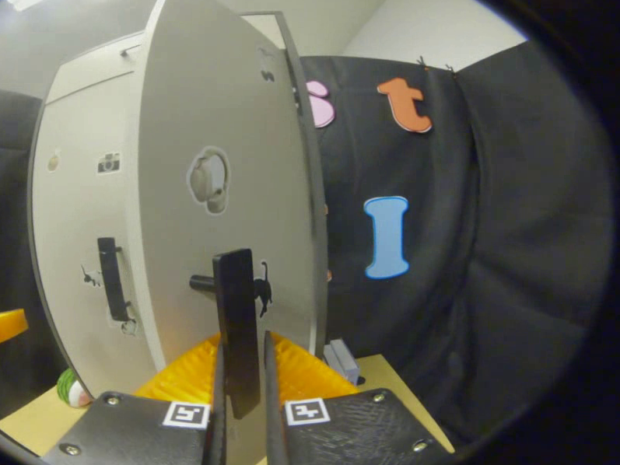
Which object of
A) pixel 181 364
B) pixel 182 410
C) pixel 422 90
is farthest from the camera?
pixel 422 90

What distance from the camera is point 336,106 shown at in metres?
0.668

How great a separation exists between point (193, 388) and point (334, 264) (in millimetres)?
686

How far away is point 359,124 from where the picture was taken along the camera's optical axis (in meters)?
0.676

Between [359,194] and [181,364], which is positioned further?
[359,194]

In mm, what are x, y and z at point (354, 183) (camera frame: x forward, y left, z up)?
(707, -133, 159)

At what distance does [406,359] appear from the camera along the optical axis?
81.9 centimetres

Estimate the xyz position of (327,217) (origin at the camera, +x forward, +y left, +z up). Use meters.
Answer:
(0.724, -0.053, 0.049)

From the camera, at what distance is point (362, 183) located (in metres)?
0.706

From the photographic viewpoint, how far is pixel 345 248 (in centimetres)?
73.8

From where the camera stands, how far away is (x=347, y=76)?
0.648m

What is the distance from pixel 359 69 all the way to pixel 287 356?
2.861ft

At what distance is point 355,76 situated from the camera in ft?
2.123

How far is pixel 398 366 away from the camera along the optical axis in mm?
824

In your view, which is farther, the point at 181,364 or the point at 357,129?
the point at 357,129

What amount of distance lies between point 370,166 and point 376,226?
0.653 ft

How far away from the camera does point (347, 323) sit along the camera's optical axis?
78.0cm

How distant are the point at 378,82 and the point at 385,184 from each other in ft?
1.253

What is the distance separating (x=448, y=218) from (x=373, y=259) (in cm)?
28.9

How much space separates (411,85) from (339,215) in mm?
566

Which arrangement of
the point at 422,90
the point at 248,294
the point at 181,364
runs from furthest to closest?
the point at 422,90, the point at 248,294, the point at 181,364

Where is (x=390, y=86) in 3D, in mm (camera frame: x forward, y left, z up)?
(647, -294, 514)

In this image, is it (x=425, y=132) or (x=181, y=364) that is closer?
(x=181, y=364)
